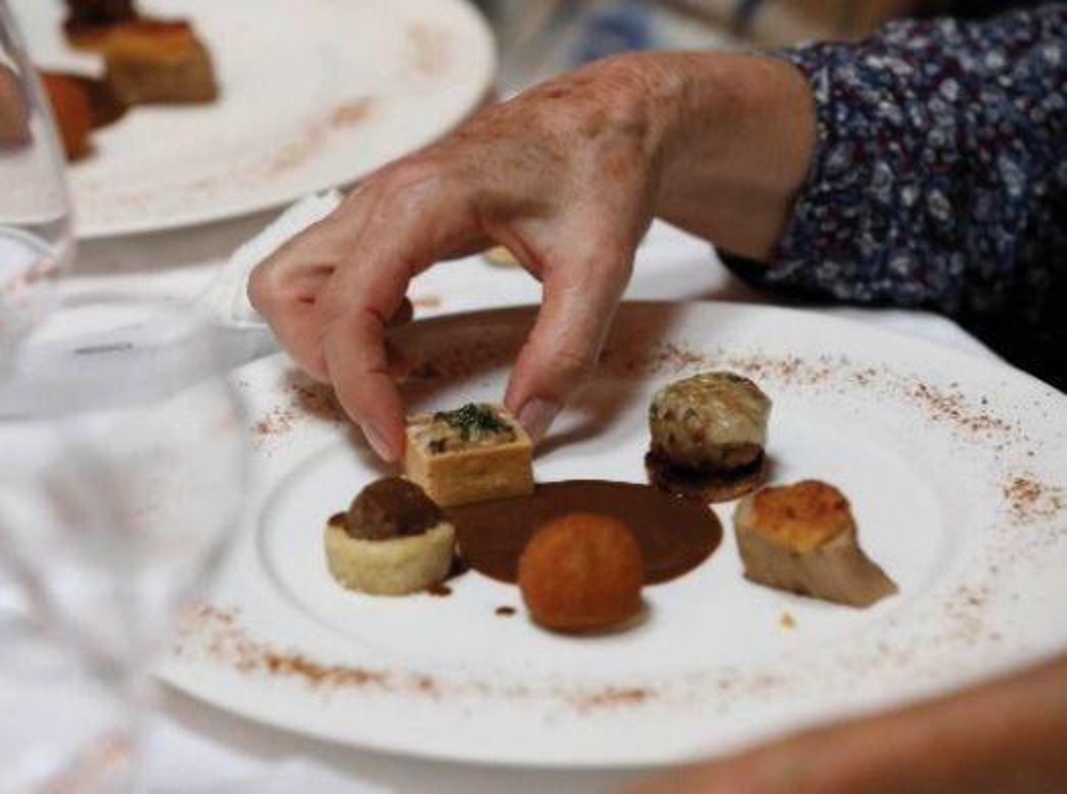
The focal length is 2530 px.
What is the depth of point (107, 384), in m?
0.586
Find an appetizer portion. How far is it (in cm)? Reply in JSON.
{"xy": [806, 546], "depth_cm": 73.0}
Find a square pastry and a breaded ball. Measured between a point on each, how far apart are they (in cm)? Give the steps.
Square pastry: at (468, 454), depth ≈ 79.6 cm
Breaded ball: at (582, 572), depth ≈ 71.9 cm
Difference in the image plane ≈ 4.7 cm
Depth difference = 79.6 - 71.9 = 7.7 cm
Total distance = sqrt(difference in the image plane^2 + depth difference^2) = sqrt(4.7^2 + 7.7^2) = 9.0 cm
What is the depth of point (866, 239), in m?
0.986
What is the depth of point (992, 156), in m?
1.020
